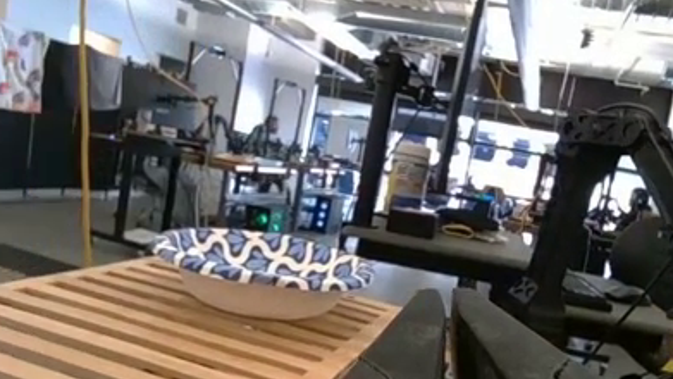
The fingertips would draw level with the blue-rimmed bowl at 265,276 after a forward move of 256 mm.
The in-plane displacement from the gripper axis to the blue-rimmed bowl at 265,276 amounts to 106 mm to the left and 113 mm down.
